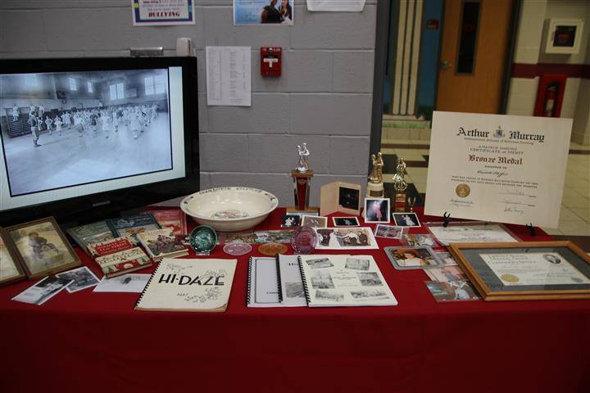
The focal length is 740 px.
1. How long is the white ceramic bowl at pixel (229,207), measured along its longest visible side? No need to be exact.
It comes to about 1 ft.
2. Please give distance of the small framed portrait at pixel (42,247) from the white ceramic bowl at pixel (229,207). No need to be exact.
2 ft or so.
